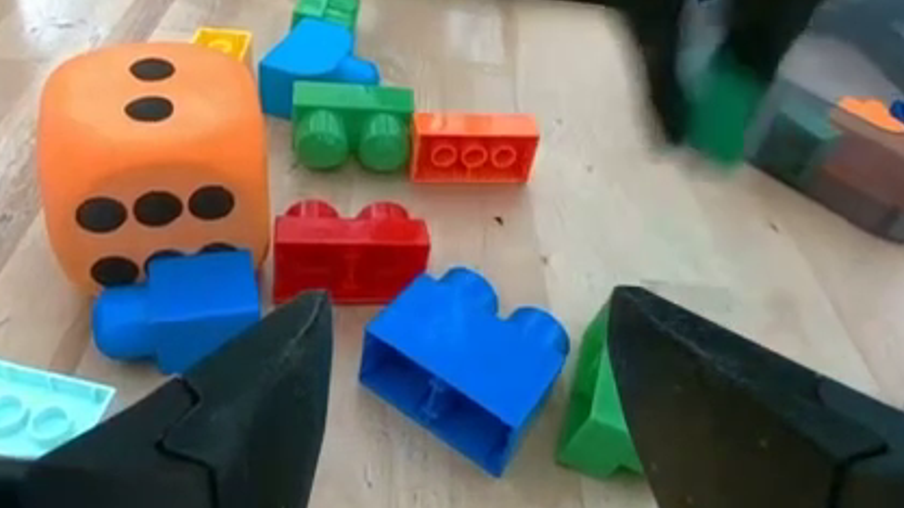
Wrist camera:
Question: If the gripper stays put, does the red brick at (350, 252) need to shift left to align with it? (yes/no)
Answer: no

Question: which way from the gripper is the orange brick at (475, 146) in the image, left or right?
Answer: right

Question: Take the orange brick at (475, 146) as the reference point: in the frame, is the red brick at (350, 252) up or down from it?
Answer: down

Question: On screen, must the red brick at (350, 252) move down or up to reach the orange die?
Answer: up

